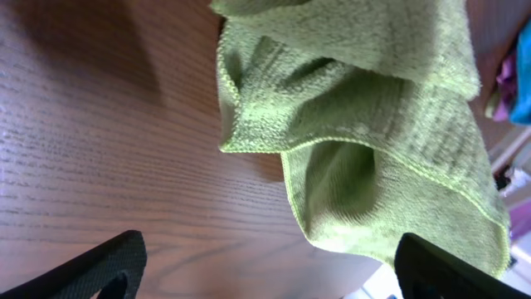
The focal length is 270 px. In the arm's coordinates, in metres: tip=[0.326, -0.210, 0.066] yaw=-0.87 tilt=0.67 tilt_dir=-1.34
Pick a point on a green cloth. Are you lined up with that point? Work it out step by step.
Green cloth: at (349, 79)
Spot straight below the gripper: (181, 131)
Gap right in the picture: about 0.076 m
Gap up in the picture: about 0.025 m
Picture right, in the arm's axes = (cos(yaw), sin(yaw)) = (cos(-0.87), sin(-0.87)) = (0.645, -0.764)
Picture up, in the arm's axes = (-sin(yaw), cos(yaw)) = (0.764, 0.645)
Move = gap right * picture right + gap up * picture up = 0.076 * (0.645, -0.764) + 0.025 * (0.764, 0.645) = (0.068, -0.042) m
New position = tip + move = (0.326, -0.210) + (0.068, -0.042) = (0.394, -0.252) m
Length of the move = sqrt(0.068^2 + (-0.042)^2) = 0.080 m
Lined up (within 0.02 m)? 0.080 >= 0.02, so no
